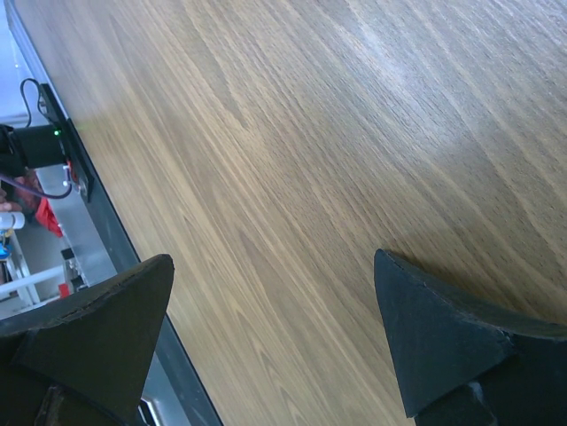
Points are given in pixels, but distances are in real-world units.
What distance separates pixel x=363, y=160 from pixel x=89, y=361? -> 5 inches
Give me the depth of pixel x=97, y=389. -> 4 inches
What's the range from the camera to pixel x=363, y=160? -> 6 inches
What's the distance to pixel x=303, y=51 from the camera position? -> 6 inches
